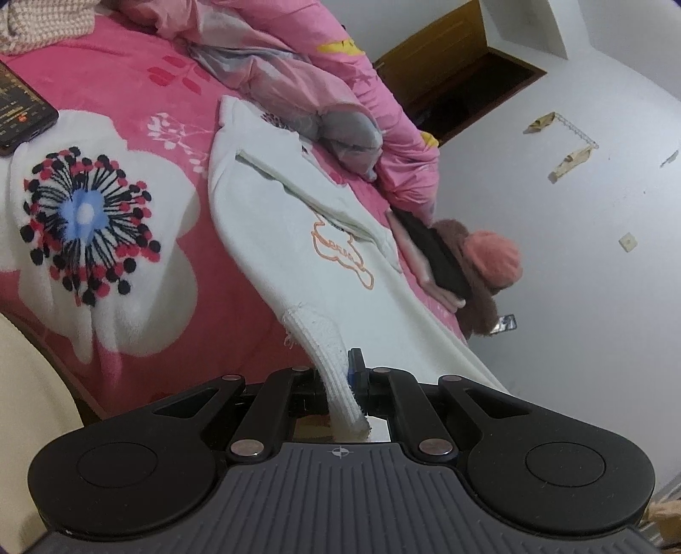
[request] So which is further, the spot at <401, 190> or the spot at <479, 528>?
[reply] spot at <401, 190>
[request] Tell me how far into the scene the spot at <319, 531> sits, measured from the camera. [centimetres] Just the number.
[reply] 3.9
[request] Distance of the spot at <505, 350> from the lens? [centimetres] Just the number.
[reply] 141.2
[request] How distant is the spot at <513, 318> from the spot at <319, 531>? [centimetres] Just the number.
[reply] 143.8
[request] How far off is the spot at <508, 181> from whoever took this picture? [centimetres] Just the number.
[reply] 171.6
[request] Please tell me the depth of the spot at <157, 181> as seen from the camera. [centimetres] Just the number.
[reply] 23.8
